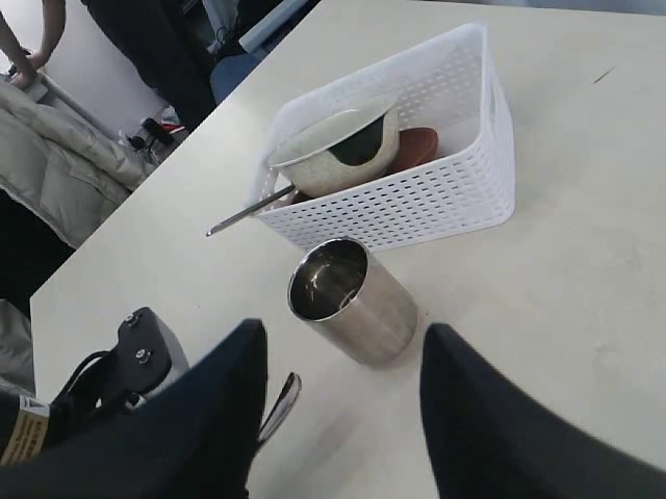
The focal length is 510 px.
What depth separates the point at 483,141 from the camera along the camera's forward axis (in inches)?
13.36

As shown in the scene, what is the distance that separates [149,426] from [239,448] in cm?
2.7

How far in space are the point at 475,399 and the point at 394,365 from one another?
29.4cm

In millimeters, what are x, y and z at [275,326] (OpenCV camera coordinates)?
(-51, 89, 463)

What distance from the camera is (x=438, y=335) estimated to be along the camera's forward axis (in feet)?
0.367

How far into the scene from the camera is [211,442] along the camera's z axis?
0.073m

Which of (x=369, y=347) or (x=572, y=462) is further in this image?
(x=369, y=347)

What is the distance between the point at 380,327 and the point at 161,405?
27.4 cm

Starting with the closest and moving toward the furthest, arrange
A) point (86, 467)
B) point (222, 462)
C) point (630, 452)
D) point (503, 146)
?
point (86, 467) < point (222, 462) < point (630, 452) < point (503, 146)

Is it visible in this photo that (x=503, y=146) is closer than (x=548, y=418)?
No

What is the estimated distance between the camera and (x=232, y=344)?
0.102 metres

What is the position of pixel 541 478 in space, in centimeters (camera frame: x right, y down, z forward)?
(2.4, 2.9, 6.0)

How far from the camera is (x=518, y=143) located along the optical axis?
0.439 metres

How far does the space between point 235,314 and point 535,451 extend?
0.457m

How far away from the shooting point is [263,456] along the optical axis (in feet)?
1.255

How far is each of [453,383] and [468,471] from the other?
0.015 metres

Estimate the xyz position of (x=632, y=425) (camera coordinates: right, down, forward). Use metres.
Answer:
(0.160, 0.105, 0.276)

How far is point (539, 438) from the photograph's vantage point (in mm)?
71

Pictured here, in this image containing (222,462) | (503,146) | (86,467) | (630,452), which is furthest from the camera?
(503,146)

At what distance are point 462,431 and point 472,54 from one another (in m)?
0.411

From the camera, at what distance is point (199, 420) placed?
0.240ft

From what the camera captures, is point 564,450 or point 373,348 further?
point 373,348

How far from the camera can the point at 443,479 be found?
0.098 meters
